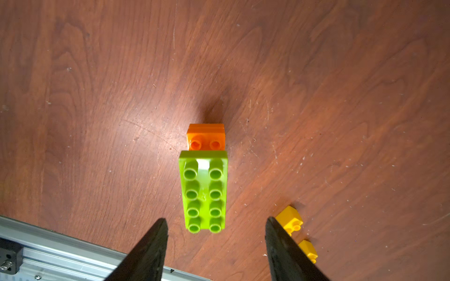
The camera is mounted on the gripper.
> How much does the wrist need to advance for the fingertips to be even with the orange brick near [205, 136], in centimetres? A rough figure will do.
Around 5 centimetres to go.
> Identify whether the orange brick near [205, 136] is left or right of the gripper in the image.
I'm going with left.
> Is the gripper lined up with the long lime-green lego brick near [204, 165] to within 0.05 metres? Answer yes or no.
yes
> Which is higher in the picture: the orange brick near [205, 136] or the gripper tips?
In the picture, the orange brick near [205, 136] appears higher than the gripper tips.
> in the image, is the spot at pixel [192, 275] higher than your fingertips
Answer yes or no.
No.
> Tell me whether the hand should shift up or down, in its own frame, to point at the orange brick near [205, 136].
It's up in the gripper's frame.
